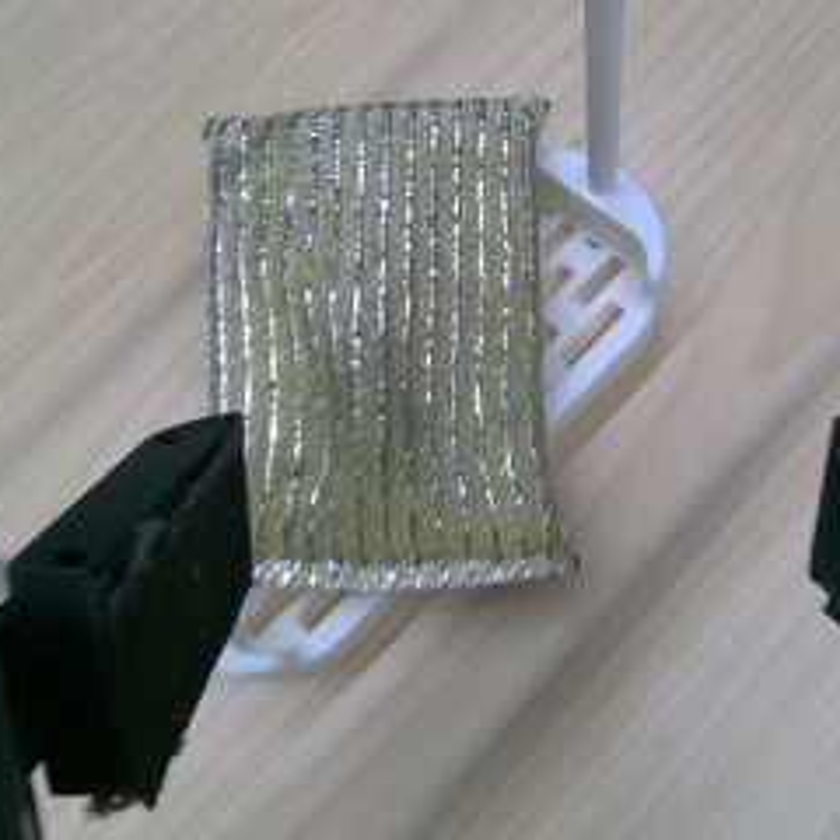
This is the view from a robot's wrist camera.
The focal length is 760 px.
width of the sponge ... 3.4 in
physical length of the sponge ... 5.1 in
